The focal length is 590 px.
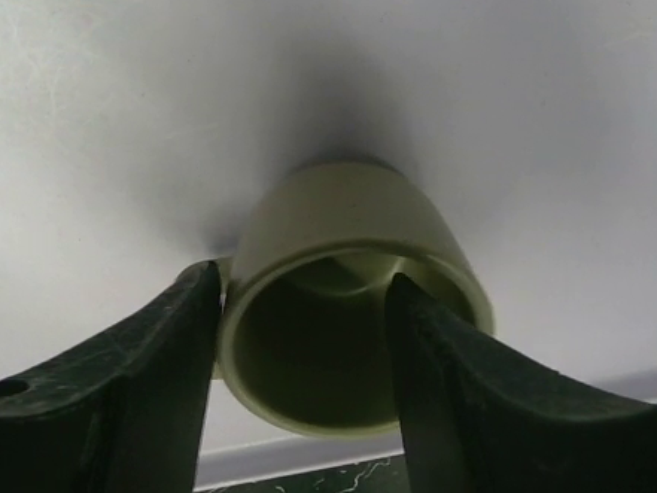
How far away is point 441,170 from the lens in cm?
17.6

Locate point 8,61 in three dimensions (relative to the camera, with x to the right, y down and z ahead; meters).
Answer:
(-0.084, -0.048, 0.147)

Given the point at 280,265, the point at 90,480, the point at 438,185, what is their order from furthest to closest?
the point at 438,185 → the point at 280,265 → the point at 90,480

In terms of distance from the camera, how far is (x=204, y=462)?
0.244m

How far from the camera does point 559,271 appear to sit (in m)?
0.202

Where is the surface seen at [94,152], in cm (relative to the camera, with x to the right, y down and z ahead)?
(-6.7, -2.7, 16.3)

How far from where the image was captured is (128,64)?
0.150 meters

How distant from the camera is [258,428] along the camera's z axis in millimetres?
237

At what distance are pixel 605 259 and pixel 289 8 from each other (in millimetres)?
134

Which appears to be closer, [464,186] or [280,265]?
[280,265]

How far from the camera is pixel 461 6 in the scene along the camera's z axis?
0.486ft

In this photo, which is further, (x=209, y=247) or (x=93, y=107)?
(x=209, y=247)

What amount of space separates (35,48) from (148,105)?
0.032m

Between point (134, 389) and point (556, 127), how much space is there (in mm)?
140

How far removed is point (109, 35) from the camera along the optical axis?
0.145 metres

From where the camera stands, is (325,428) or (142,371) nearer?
(142,371)

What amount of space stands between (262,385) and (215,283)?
3.4cm

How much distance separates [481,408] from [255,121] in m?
0.114

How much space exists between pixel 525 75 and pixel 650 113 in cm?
4.1

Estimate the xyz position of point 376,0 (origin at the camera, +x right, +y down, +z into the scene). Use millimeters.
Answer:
(12, -63, 146)

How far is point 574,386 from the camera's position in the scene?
80mm

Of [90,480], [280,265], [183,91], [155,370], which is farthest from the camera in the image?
[183,91]

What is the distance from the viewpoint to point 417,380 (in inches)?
4.19
